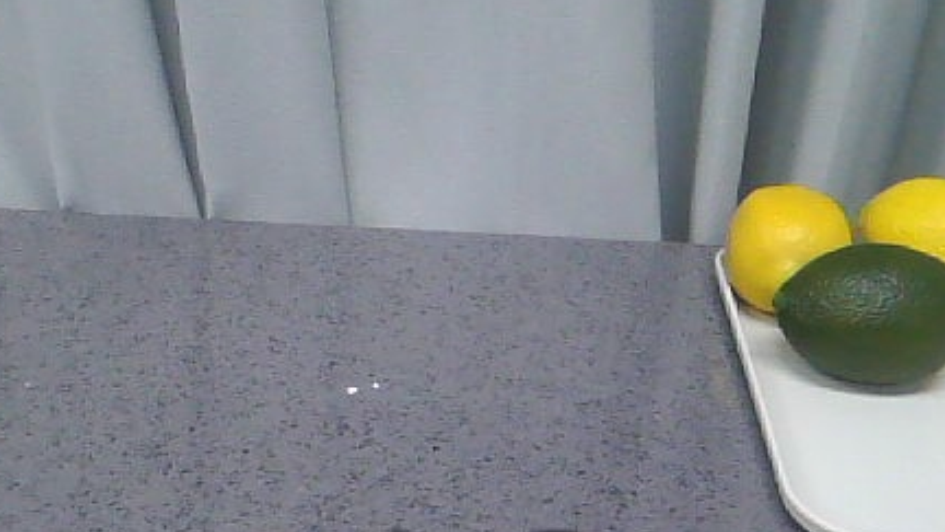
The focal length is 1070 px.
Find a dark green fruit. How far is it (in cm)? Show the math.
Pixel: (876, 314)
Endpoints: (873, 244), (873, 384)
Size in pixels = 384 − 244 = 140 px
True size ≈ 6.4 cm
Distance from the camera = focal length × true size ÷ size in pixels = 1070 × 6.4 ÷ 140 = 48.9 cm
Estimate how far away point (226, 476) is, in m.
0.446
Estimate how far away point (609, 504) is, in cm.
43.7
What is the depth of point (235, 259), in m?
0.618
